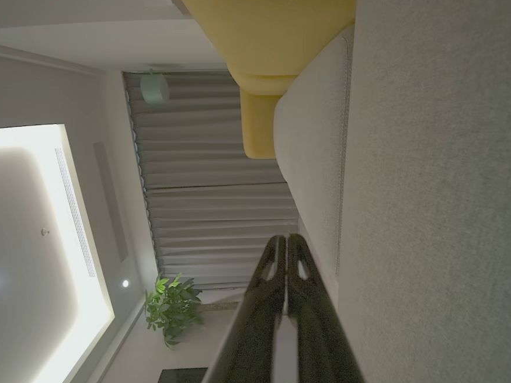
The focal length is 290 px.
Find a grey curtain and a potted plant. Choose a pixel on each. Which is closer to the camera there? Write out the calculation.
Grey curtain: at (214, 209), depth ≈ 386.7 cm
Potted plant: at (173, 305), depth ≈ 328.4 cm
Depths: 328.4 < 386.7
Closer to the camera: potted plant
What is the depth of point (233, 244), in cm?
405.1
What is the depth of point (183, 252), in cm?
404.2
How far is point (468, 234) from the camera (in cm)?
15.4
